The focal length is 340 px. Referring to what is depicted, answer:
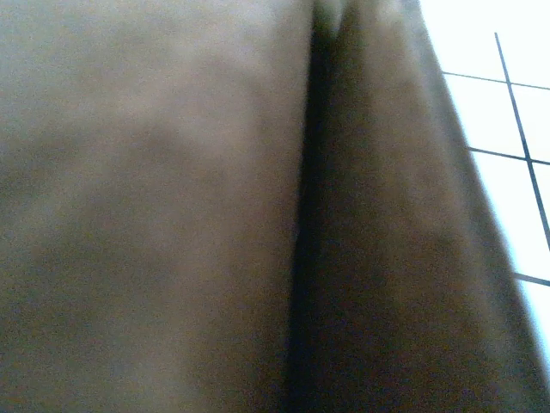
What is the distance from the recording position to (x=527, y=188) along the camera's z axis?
0.733ft

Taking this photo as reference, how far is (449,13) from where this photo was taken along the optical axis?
38.0 cm

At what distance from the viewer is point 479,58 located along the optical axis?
0.321 meters

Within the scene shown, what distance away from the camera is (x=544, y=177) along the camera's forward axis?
229mm

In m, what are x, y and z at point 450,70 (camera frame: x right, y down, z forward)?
(0.162, -0.127, 0.309)

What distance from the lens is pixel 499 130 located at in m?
0.259

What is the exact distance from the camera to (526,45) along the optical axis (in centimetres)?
33.9

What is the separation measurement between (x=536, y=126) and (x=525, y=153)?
3.6 cm

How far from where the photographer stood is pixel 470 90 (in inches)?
11.40

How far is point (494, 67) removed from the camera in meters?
0.313

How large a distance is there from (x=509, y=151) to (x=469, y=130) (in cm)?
3.1

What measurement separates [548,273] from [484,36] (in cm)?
27.7

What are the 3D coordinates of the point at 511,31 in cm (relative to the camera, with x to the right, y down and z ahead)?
(25.1, -18.9, 35.6)

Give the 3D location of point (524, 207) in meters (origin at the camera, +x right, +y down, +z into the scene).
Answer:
(0.159, -0.001, 0.213)

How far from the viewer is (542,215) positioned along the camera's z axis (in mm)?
210
